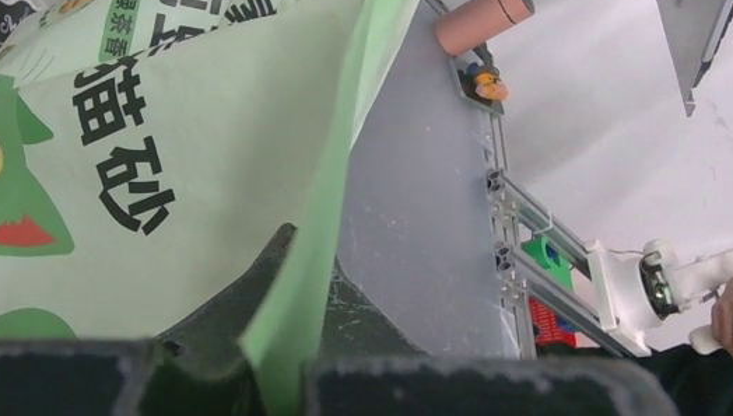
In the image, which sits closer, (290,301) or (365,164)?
(290,301)

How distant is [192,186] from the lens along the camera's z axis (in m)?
0.182

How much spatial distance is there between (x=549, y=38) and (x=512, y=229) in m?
0.595

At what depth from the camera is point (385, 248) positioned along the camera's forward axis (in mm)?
597

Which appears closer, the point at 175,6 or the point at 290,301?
the point at 290,301

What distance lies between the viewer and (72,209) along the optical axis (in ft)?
0.626

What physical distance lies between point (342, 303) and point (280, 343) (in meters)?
0.017

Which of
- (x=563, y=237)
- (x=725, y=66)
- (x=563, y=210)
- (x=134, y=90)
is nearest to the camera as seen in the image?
(x=134, y=90)

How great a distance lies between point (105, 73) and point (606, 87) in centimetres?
139.9

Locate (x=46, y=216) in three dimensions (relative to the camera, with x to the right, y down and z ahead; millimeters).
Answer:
(-105, 3, 193)

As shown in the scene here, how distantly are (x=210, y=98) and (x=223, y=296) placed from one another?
0.101 meters

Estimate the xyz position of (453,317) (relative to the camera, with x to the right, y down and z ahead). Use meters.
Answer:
(0.091, 0.114, 0.656)

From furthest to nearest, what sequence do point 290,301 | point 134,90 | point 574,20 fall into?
point 574,20
point 134,90
point 290,301

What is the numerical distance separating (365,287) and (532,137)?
116.2 centimetres

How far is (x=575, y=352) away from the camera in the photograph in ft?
3.208

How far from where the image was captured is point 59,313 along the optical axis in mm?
187

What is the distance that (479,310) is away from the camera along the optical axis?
2.314ft

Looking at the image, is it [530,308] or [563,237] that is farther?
[563,237]

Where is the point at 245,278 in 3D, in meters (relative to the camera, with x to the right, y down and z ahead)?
(-0.021, 0.012, 0.105)

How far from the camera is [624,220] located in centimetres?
190.3

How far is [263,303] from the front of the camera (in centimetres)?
9.3

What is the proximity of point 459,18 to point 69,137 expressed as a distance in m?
0.759

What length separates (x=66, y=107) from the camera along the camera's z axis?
195mm
